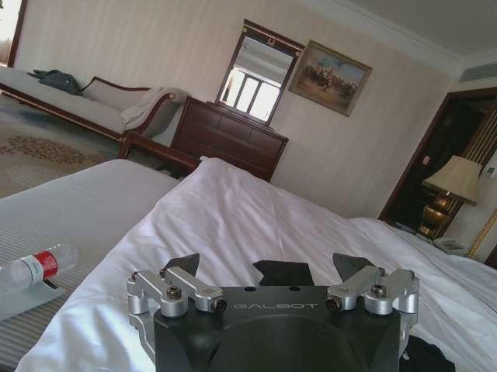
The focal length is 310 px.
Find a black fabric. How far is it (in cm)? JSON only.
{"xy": [278, 273], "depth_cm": 73.1}
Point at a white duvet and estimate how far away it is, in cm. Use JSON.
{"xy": [225, 215], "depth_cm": 103.2}
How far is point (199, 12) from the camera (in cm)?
339.2
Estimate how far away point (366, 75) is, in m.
3.539
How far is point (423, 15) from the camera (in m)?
2.985
